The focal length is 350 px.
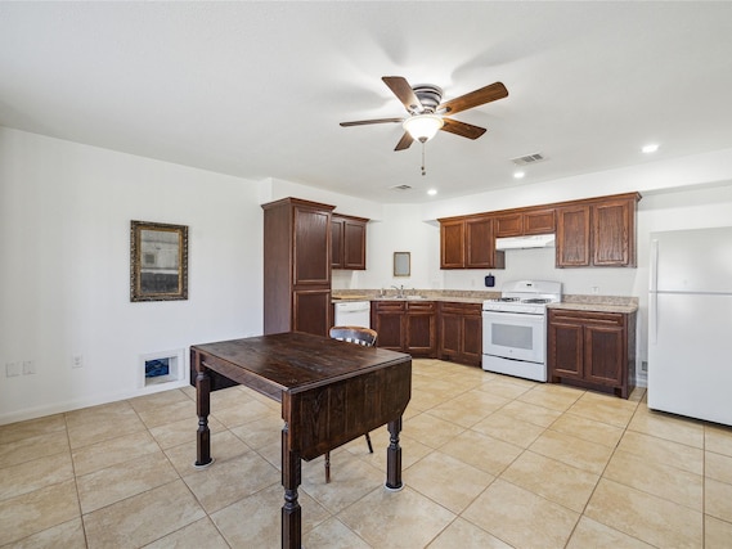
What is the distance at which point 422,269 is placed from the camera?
19.5ft

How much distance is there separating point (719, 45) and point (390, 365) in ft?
8.03

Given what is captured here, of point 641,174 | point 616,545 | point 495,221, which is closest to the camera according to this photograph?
point 616,545

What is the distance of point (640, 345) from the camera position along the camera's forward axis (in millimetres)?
3851

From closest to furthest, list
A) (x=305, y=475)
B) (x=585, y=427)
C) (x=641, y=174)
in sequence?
(x=305, y=475)
(x=585, y=427)
(x=641, y=174)

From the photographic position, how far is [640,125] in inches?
107

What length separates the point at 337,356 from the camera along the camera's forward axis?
2.06m

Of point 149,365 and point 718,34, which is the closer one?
point 718,34

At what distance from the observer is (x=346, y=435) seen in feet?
5.54

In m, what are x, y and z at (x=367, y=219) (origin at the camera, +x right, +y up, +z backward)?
(0.03, 0.89, -5.64)

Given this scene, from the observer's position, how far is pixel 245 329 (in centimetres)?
455

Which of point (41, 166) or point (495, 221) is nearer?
point (41, 166)

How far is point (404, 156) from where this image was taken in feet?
11.7

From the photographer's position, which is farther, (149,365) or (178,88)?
(149,365)

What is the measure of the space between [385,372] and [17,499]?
7.28 ft

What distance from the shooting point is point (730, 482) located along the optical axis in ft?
6.71

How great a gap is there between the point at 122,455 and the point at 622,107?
4338 millimetres

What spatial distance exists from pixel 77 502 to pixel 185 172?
3.19 meters

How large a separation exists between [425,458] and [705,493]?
5.38ft

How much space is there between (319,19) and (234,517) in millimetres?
2563

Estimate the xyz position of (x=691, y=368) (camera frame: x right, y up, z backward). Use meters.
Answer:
(2.81, -0.81, -2.88)

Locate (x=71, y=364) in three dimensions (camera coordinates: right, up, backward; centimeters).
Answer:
(-274, -84, -338)

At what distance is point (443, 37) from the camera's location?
1.77 metres
